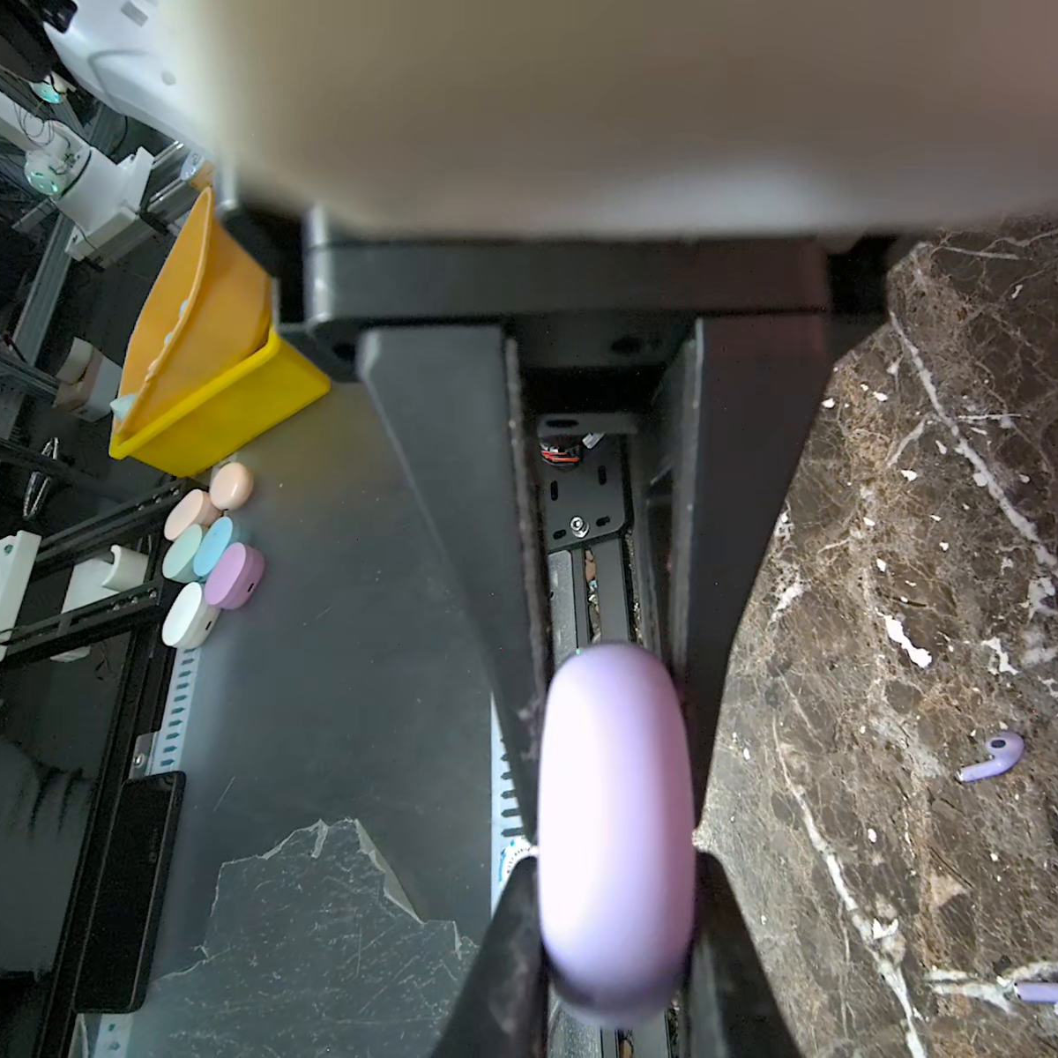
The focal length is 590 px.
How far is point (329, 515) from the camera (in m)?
0.562
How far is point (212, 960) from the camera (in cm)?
45.4
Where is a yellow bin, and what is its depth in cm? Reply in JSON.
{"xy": [218, 380], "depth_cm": 58.0}
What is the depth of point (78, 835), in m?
0.584
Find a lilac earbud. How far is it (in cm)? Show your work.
Position in the image: (1005, 743)
Endpoints: (971, 781), (1017, 735)
Size in pixels = sqrt((1017 - 971)^2 + (781 - 735)^2) = 65 px
Physical size: about 3.0 cm
Distance = focal length * physical size / size in pixels = 590 * 3.0 / 65 = 27.2 cm
